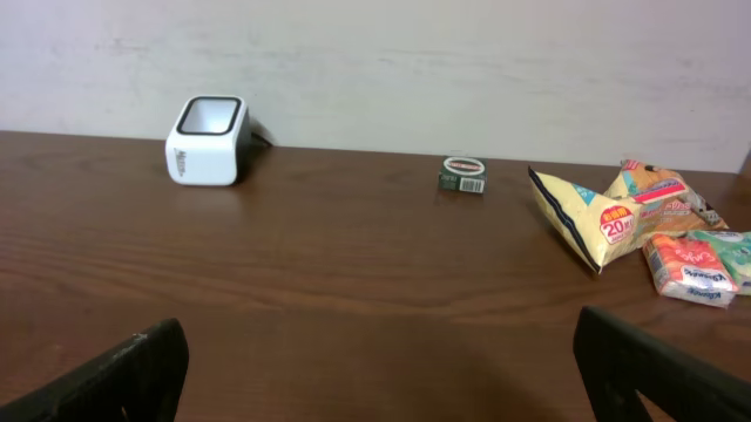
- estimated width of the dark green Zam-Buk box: 62 mm
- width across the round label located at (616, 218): 31 mm
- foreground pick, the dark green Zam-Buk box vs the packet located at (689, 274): The packet
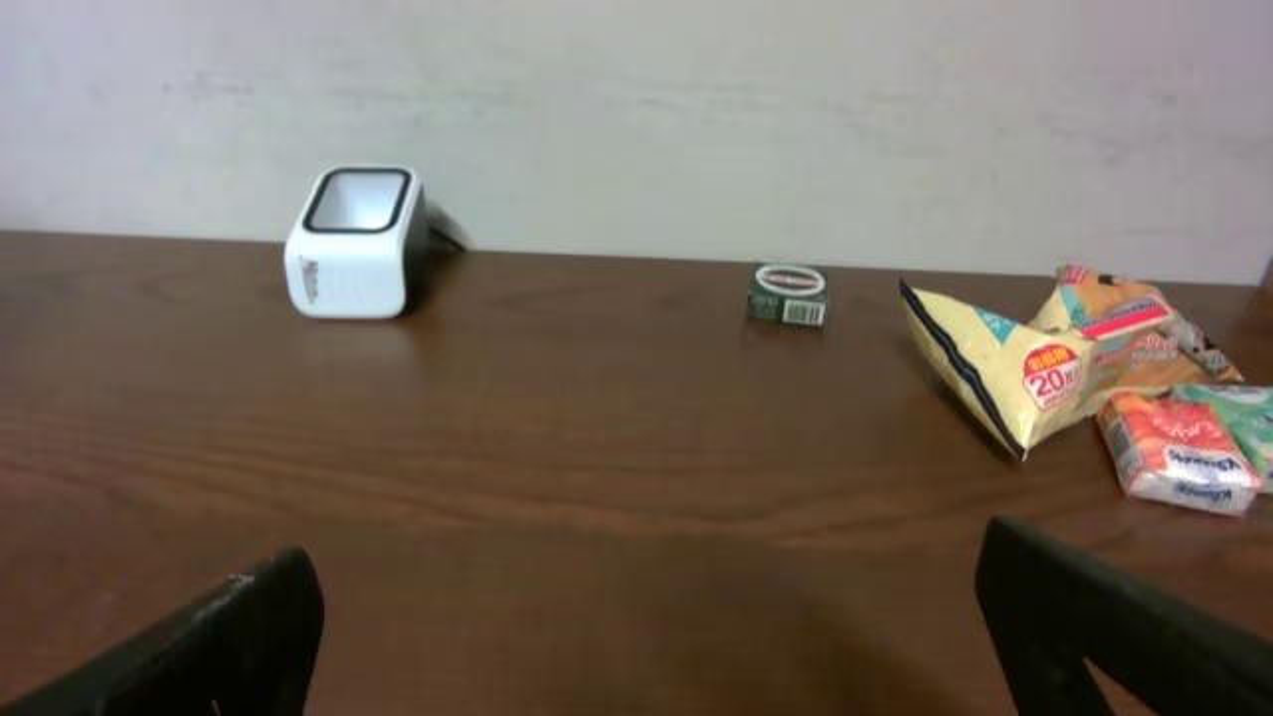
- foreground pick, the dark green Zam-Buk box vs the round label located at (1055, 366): The round label
